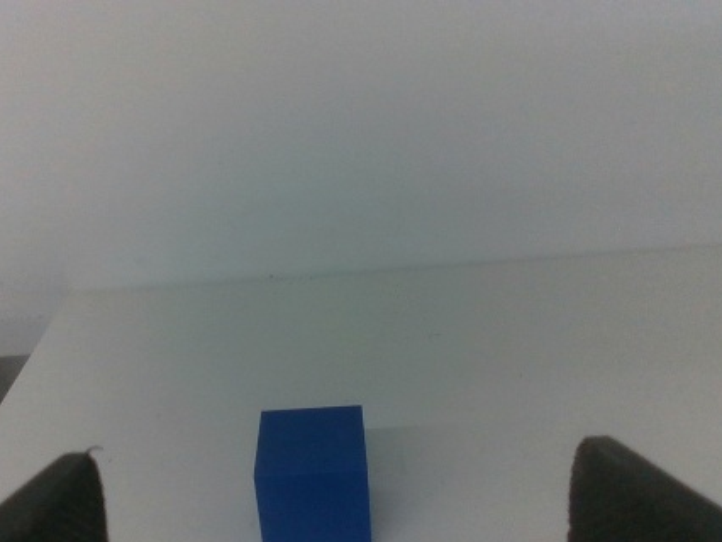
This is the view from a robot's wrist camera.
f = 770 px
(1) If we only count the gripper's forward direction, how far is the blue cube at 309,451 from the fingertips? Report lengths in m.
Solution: 0.202 m
